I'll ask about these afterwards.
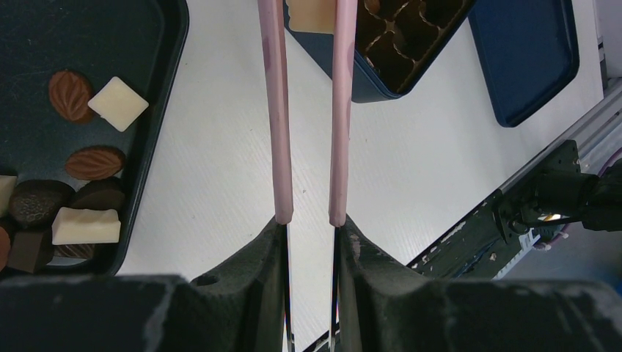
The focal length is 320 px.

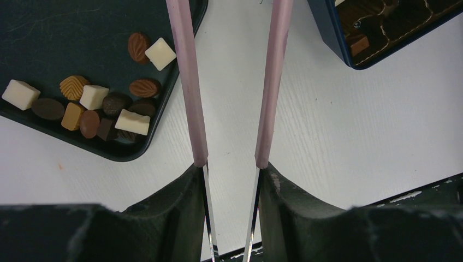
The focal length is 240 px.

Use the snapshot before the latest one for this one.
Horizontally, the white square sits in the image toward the left.
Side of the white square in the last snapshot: left.
